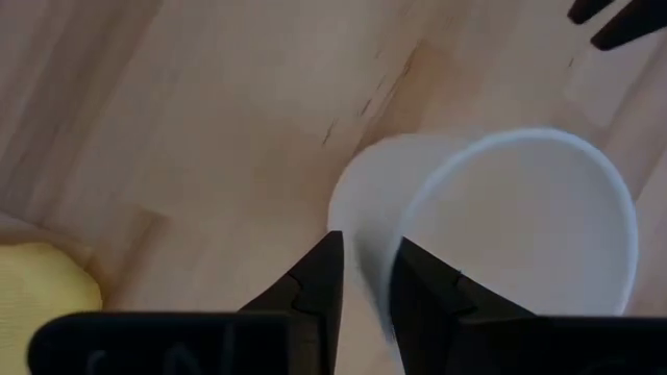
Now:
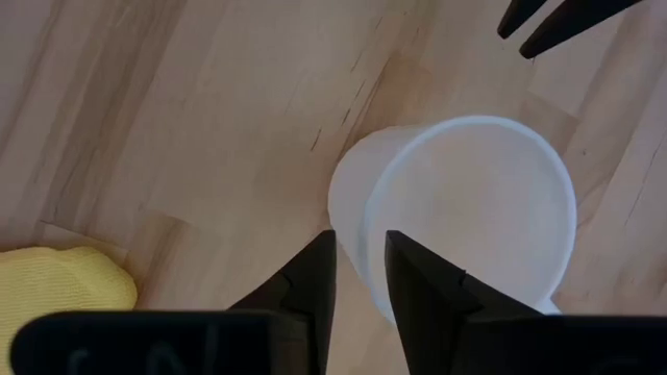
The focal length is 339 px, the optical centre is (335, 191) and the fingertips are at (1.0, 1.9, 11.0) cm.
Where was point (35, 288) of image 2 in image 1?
out of view
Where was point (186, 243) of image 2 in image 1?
[166, 242]
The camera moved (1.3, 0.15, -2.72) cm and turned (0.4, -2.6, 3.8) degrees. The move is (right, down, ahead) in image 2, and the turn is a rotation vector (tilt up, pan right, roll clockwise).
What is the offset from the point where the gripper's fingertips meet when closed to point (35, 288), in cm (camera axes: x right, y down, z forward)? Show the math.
Same point in image 1: out of view, so can't triangulate
Estimated depth ≈ 16.5 cm
Right of the camera ≈ -14.8 cm
Down from the camera ≈ 4.8 cm
From the fingertips = (right, down, depth) - fingertips = (-14.8, 4.8, 16.5) - (1.0, 1.9, 11.0) = (-15.8, 2.9, 5.5) cm
Between the fingers? no
